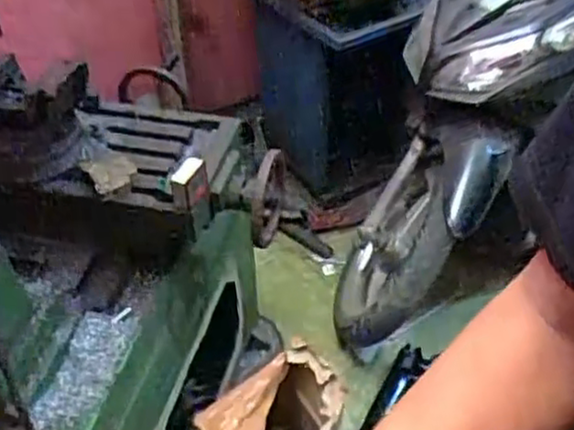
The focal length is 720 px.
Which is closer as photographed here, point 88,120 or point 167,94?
point 88,120

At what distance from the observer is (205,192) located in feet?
3.405

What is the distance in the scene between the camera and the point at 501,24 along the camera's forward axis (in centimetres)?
131.3

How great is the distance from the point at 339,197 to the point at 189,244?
90.5 centimetres

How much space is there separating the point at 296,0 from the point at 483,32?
43.9 cm

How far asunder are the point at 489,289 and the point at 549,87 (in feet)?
2.037

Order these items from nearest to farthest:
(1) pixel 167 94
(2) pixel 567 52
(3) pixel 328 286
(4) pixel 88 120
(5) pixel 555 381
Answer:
(5) pixel 555 381, (4) pixel 88 120, (2) pixel 567 52, (1) pixel 167 94, (3) pixel 328 286

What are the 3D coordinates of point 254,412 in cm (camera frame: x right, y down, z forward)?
(-4.8, 29.3, 107.6)

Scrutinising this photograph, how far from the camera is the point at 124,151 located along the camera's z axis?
3.621 ft

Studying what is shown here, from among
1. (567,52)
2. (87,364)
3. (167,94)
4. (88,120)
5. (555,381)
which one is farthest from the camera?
(167,94)

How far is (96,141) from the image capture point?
3.649ft

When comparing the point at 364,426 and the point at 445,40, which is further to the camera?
the point at 364,426

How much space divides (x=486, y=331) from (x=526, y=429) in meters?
0.063

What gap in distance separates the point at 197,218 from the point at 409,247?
587mm

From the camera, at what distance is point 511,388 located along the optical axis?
1.438ft

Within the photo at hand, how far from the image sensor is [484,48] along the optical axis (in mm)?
1325

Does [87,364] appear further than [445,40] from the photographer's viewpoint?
No

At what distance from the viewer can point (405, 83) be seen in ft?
5.731

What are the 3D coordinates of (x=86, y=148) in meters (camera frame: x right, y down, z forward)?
(-0.296, -0.098, 1.071)

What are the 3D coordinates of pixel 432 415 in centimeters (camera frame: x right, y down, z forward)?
(9.2, 12.7, 45.7)

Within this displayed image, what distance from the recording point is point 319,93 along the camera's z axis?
1666mm

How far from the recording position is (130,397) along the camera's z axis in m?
1.089

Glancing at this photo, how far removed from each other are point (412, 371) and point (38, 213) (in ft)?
2.889
